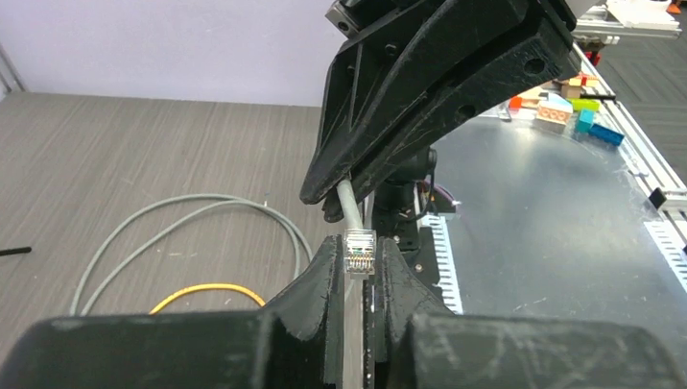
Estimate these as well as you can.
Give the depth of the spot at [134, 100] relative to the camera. 854 millimetres.
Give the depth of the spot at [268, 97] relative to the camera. 878 millimetres.
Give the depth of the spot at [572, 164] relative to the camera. 760 millimetres.
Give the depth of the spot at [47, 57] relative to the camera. 833 millimetres.
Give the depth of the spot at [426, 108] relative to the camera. 172 millimetres.
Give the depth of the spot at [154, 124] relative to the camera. 800 millimetres.
